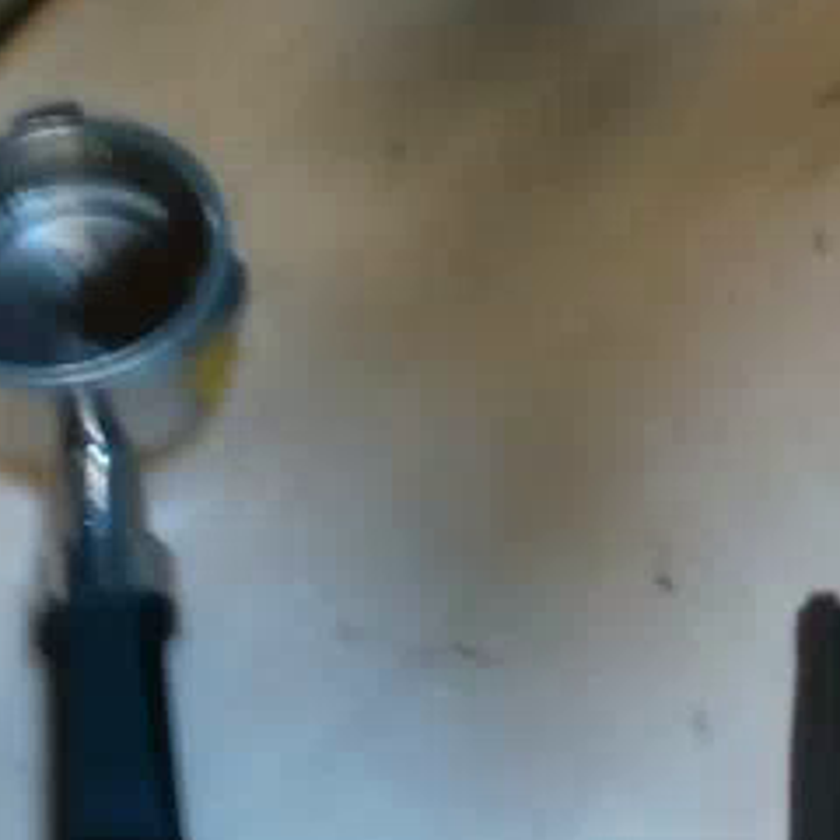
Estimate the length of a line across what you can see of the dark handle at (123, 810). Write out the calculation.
Actual size ~ 2.1 cm
Edges: (50, 812), (176, 810)
Size in the image = sqrt((176 - 50)**2 + (812 - 810)**2) = 126 px
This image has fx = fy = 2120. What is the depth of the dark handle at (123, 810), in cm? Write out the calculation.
Distance = focal length * actual size / size in the image = 2120 * 2.1 / 126 = 35.3 cm
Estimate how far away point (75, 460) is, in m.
0.387
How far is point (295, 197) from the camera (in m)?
0.429
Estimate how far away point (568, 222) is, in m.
0.423
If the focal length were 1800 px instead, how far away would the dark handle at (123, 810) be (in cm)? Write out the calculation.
Distance = focal length * actual size / size in the image = 1800 * 2.1 / 126 = 30.0 cm
